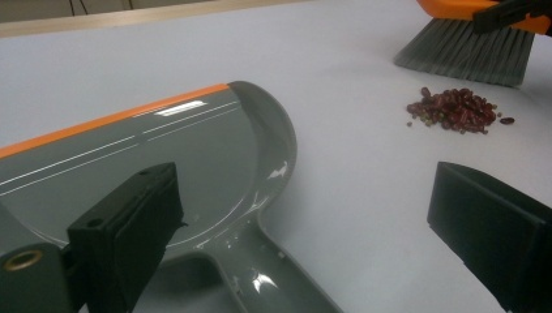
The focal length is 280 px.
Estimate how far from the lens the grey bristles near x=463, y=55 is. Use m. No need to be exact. Estimated at 0.32 meters.
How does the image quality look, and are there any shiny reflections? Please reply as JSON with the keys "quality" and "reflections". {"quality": "slightly soft and grainy", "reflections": true}
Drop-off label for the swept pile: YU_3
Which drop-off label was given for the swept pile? YU_3
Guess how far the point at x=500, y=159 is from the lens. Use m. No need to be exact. I'd estimate 0.23 meters.
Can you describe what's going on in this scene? A grey dustpan with an orange edge lies on a white table, near a small pile of dark red, bean-like pieces. A brush with grey bristles is just behind the pile, and the dark fingers of a gripper show at the sides of the view.
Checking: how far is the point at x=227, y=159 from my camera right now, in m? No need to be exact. The depth is 0.20 meters.
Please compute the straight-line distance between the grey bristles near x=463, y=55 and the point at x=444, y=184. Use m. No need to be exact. Somewhere around 0.31 meters.
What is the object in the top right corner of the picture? It is a brush with grey bristles and an orange part.
